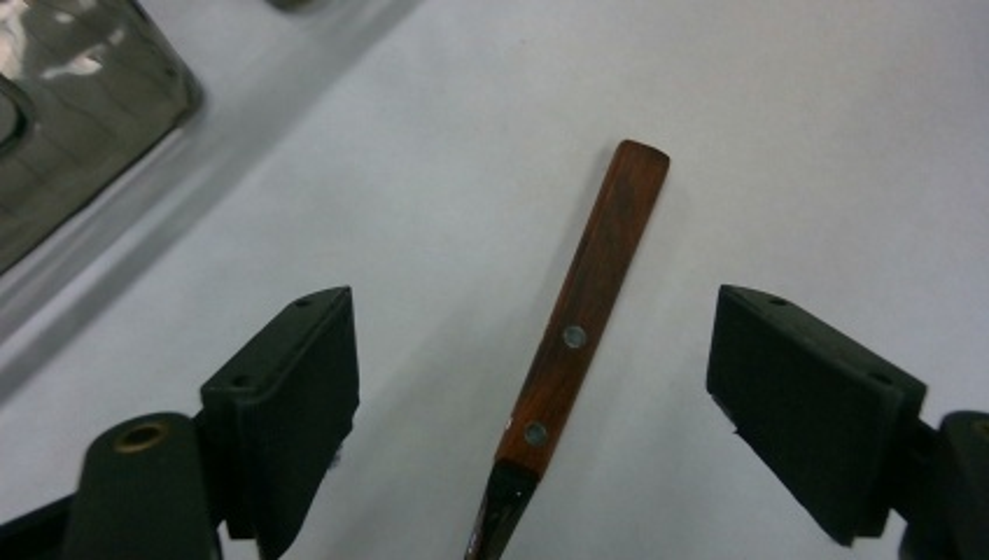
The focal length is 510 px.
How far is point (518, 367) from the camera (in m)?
0.140
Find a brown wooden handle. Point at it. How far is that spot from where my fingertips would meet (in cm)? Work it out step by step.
Where the fingertips would meet: at (537, 314), depth ≈ 11.4 cm
Brown wooden handle: at (591, 285), depth ≈ 13.6 cm
Ahead = object depth − fingertip depth = 13.6 − 11.4 = 2.2 cm
Right of the fingertips ≈ 1.6 cm
Down from the fingertips ≈ -0.6 cm
Straight-line distance = √(ahead² + right² + down²) = √(2.2² + 1.6² + (-0.6)²) = 2.8 cm
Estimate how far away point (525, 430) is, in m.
0.127
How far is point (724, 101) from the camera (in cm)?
16.2
